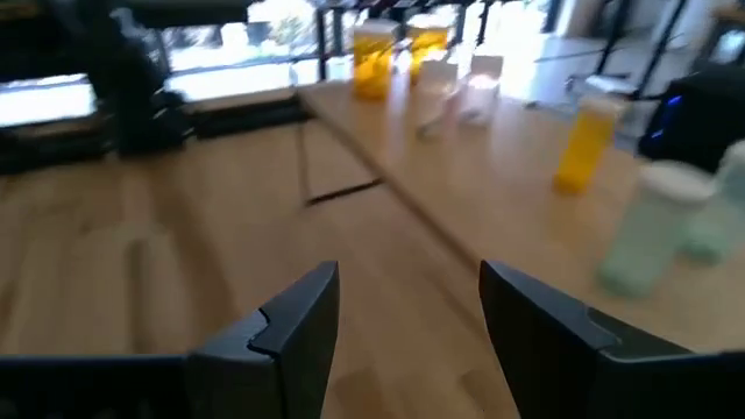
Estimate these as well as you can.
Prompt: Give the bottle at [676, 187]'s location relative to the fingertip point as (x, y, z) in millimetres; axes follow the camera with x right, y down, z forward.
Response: 110, -28, 43

